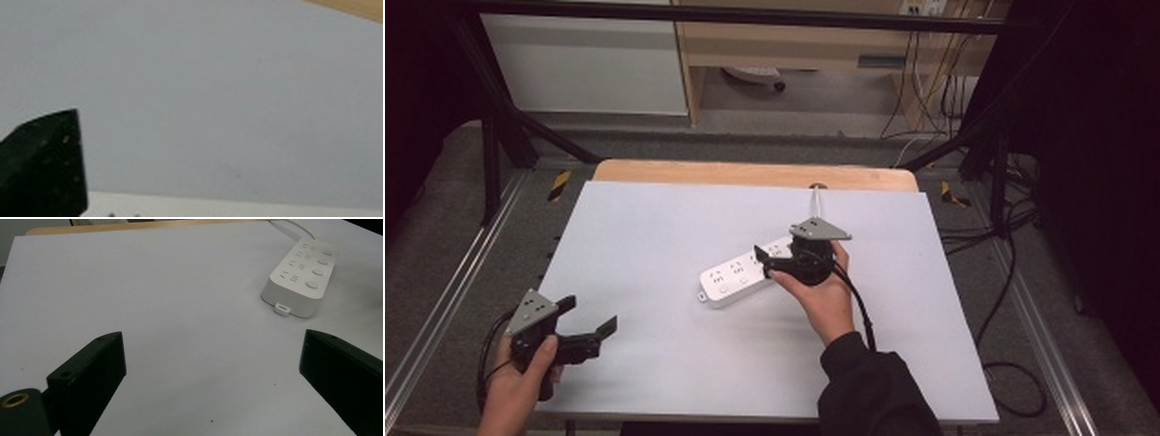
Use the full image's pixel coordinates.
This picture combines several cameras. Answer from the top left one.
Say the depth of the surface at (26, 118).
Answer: About 30.0cm.
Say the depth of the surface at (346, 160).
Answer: About 24.3cm.
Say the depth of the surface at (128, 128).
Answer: About 28.3cm.
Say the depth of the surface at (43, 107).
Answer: About 30.8cm.
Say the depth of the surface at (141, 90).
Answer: About 31.2cm.
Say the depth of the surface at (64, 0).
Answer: About 42.0cm.
